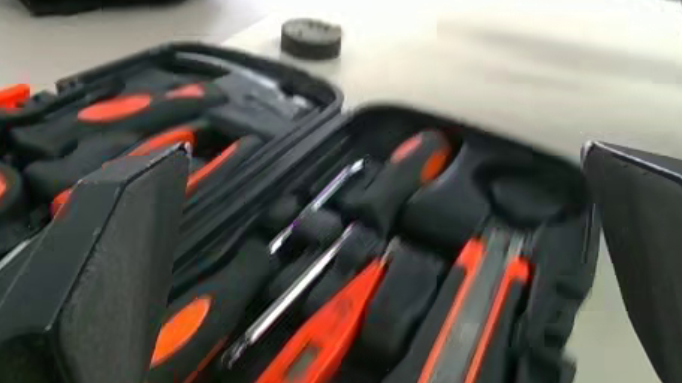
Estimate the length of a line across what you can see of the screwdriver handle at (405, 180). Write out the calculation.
True size ≈ 2.1 cm
Opposite edges: (385, 163), (417, 191)
Size in pixels = sqrt((417 - 385)^2 + (191 - 163)^2) = 43 px
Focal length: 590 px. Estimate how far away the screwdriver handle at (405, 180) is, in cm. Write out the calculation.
Depth = focal length * true size / size in pixels = 590 * 2.1 / 43 = 28.8 cm
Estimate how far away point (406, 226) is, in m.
0.26
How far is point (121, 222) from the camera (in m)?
0.07
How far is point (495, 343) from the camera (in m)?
0.21
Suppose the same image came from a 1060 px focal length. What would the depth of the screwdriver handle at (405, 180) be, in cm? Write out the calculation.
Depth = focal length * true size / size in pixels = 1060 * 2.1 / 43 = 51.8 cm
